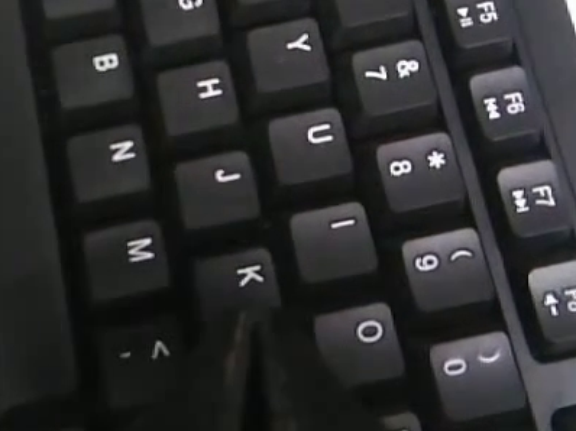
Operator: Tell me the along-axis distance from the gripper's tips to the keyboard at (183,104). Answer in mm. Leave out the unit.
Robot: 36
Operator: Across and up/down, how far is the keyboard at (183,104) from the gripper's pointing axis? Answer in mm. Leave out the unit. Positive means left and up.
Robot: (13, 42)
